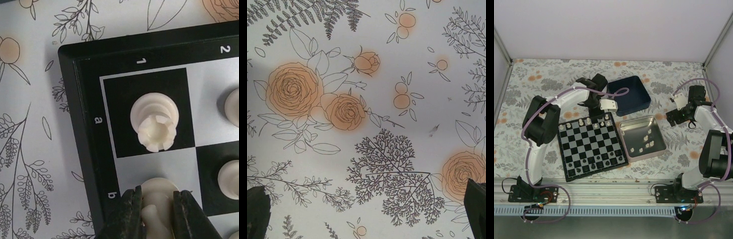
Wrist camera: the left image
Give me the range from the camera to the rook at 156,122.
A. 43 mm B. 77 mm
B.
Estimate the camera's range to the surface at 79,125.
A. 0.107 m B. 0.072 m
A.
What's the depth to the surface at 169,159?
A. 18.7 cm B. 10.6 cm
B.
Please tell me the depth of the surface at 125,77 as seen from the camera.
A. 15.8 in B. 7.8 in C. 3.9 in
C.
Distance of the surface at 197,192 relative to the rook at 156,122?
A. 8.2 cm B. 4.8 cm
B.
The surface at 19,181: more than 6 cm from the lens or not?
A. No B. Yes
B.
